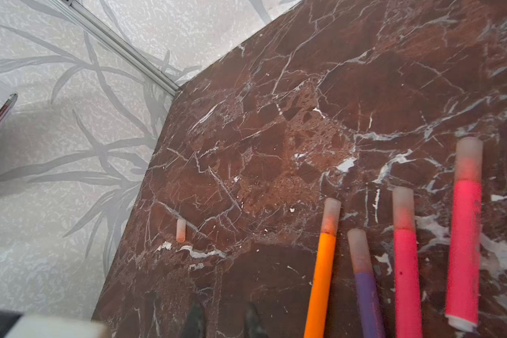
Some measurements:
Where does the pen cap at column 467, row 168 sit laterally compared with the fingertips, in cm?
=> Right by 19.3 cm.
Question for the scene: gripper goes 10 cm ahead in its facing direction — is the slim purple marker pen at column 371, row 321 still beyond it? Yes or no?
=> No.
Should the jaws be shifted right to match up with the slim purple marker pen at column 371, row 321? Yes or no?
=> Yes.
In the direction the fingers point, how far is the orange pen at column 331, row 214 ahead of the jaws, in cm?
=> 15.2 cm.
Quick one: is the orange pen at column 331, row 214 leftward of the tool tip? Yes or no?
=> No.
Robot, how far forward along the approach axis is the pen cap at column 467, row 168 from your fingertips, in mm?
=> 112 mm.
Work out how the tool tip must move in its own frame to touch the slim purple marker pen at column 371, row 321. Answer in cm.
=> Right by 12.1 cm; down by 10.2 cm; forward by 6.5 cm.
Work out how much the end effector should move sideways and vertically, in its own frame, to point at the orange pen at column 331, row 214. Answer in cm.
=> Right by 11.8 cm; down by 7.0 cm.
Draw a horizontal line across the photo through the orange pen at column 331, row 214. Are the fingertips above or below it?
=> Below.
